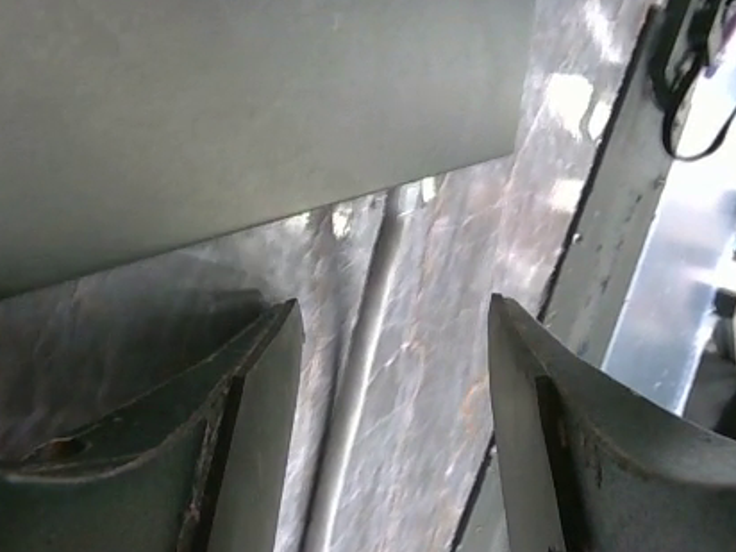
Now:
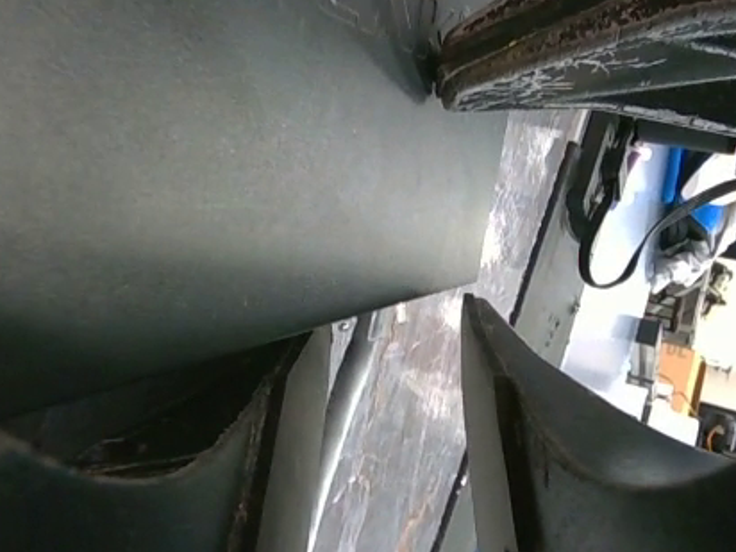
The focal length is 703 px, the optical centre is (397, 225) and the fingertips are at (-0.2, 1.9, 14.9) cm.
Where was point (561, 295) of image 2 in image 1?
[643, 169]
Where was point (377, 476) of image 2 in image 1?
[433, 343]
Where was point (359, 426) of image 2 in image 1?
[409, 295]
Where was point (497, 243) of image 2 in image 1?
[562, 116]
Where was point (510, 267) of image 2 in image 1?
[579, 140]
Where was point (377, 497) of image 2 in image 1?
[435, 363]
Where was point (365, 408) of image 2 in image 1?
[414, 279]
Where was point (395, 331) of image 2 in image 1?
[443, 206]
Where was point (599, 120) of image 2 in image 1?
out of view
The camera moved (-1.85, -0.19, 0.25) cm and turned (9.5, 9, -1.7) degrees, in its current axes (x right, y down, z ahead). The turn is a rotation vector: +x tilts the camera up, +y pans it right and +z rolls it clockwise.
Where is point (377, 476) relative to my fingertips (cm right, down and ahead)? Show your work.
Same point in image 1: (433, 343)
Lens distortion: small
Without the rotation = (433, 343) rotated by (-9.5, -9, 1.7) degrees = (316, 468)
Disparity in x = 316 - 377 = -61 px
Pixels from centre = 316 - 397 = -81 px
Depth = (focal length * move right - pixels from centre * move ahead) / disparity = (703 * (-1.85) - (-81) * 0.25) / (-61) = (-1300.55 - (-20.25)) / (-61) = -1280.3 / (-61) = 21.0 cm
Right of the camera = (x - centre x) * depth / focal length = (377 - 397) * 21.0 / 703 = -0.6 cm
Down from the camera = (y - centre y) * depth / focal length = (476 - 225) * 21.0 / 703 = 7.5 cm
From the fingertips = (right, down, depth) - fingertips = (-0.6, 7.5, 21.0) - (-0.2, 1.9, 14.9) = (-0.4, 5.6, 6.1) cm
Between the fingers? no
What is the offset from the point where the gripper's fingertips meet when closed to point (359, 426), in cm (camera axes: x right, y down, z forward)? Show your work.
Same point in image 1: (409, 295)
Lens distortion: small
Without the rotation = (409, 295) rotated by (-9.5, -9, 1.7) degrees = (292, 416)
Disparity in x = 292 - 359 = -67 px
Pixels from centre = 292 - 397 = -105 px
Depth = (focal length * move right - pixels from centre * move ahead) / disparity = (703 * (-1.85) - (-105) * 0.25) / (-67) = (-1300.55 - (-26.25)) / (-67) = -1274.3 / (-67) = 19.0 cm
Right of the camera = (x - centre x) * depth / focal length = (359 - 397) * 19.0 / 703 = -1.0 cm
Down from the camera = (y - centre y) * depth / focal length = (426 - 225) * 19.0 / 703 = 5.4 cm
From the fingertips = (right, down, depth) - fingertips = (-1.0, 5.4, 19.0) - (-0.2, 1.9, 14.9) = (-0.8, 3.5, 4.1) cm
Between the fingers? no
